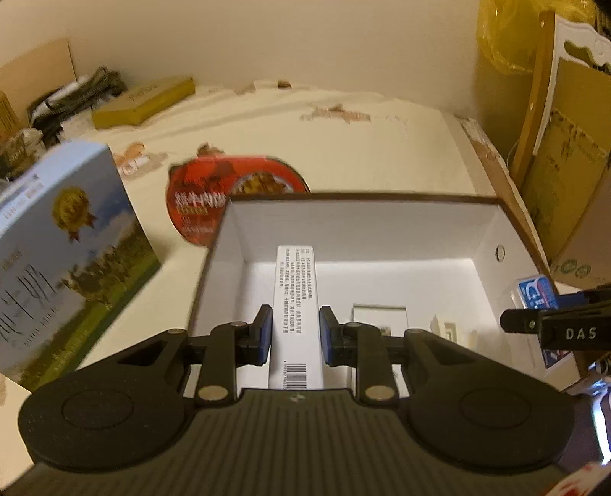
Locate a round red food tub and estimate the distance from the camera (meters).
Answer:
[202,206], 0.386 meters

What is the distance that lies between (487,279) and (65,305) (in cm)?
54.3

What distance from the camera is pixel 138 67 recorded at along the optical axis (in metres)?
1.01

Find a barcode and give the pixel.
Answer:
(296, 376)

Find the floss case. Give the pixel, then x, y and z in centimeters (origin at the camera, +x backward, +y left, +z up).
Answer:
[534,294], at (-16.8, -19.3, -4.2)

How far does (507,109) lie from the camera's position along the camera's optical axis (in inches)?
28.07

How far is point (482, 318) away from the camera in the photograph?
1.016 feet

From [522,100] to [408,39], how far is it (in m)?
0.46

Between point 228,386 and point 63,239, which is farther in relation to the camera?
point 63,239

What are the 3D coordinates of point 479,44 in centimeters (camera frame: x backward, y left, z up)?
(-54.6, -53.1, 57.6)

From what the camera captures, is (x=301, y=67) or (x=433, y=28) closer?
(x=433, y=28)

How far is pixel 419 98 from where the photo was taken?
832 mm

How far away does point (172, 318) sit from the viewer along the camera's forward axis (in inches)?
13.03

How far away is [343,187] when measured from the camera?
1.703ft

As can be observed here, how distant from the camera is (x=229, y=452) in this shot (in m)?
0.04

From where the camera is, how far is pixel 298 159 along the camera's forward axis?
593mm

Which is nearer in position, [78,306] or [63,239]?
[63,239]

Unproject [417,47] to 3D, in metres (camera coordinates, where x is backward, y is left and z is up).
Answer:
(-0.705, -0.394, 0.635)

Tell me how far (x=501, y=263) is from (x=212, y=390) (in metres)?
0.38

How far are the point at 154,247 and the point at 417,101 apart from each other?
0.93m
